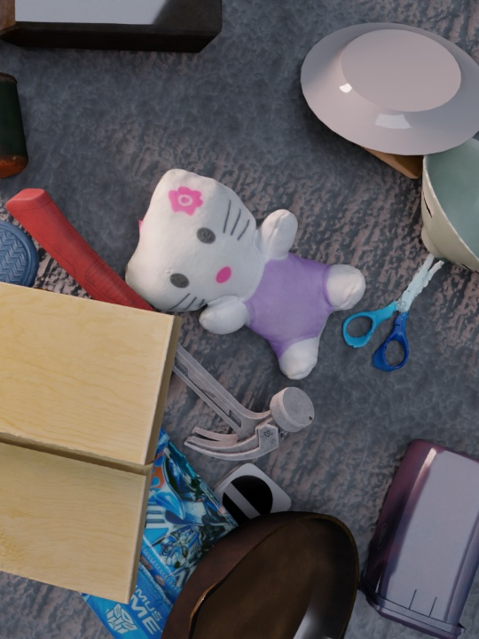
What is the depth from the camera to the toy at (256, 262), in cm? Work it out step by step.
Opposite edges: (153, 191), (360, 300)
Real size parallel to the image plane ≈ 21.3 cm
Size in the image = √((360 − 153)² + (300 − 191)²) = 234 px
Focal length ≈ 810 px
Distance = focal length × real size / size in the image = 810 × 21.3 / 234 = 73.7 cm
